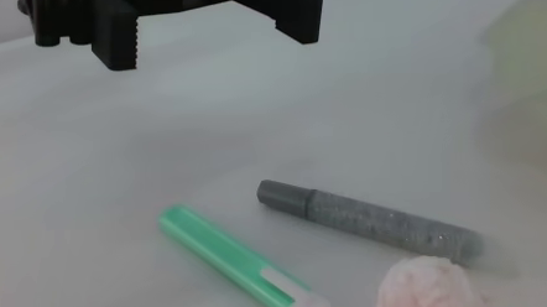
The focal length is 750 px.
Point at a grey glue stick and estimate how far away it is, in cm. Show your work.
Pixel: (371, 219)
Edge pixels: (365, 238), (374, 204)
Span in the image = sqrt((374 - 365)^2 + (238 - 204)^2) = 35 px
Physical span ≈ 1.5 cm
Distance = focal length * physical span / span in the image = 750 * 1.5 / 35 = 32.1 cm
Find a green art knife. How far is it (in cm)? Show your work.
Pixel: (239, 269)
Edge pixels: (236, 284), (257, 253)
Span in the image = sqrt((257 - 236)^2 + (284 - 253)^2) = 37 px
Physical span ≈ 1.5 cm
Distance = focal length * physical span / span in the image = 750 * 1.5 / 37 = 30.4 cm
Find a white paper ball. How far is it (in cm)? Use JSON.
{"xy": [436, 303], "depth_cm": 28.1}
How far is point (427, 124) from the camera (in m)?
0.43
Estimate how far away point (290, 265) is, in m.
0.33
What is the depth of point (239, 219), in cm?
37.3
